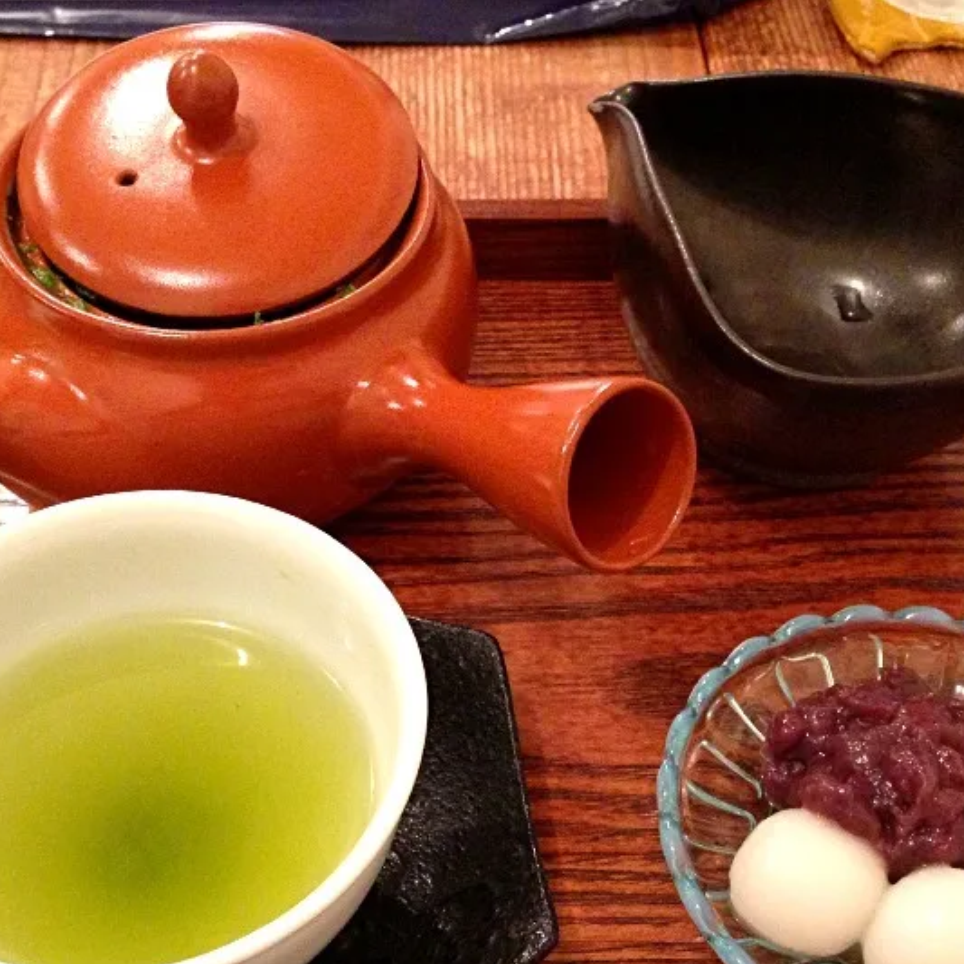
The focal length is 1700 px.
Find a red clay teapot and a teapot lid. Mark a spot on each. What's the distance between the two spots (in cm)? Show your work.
Red clay teapot: at (264, 313), depth: about 31.2 cm
Teapot lid: at (216, 170), depth: about 30.9 cm
Offset across the image: about 2.7 cm
Depth offset = 31.2 - 30.9 = 0.3 cm
Distance = sqrt(offset across the image^2 + depth offset^2) = sqrt(2.7^2 + 0.3^2) = 2.7 cm
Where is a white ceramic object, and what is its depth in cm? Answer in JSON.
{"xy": [55, 606], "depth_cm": 31.1}
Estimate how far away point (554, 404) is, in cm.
29.9
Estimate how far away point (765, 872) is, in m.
0.30
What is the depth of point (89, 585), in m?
0.31
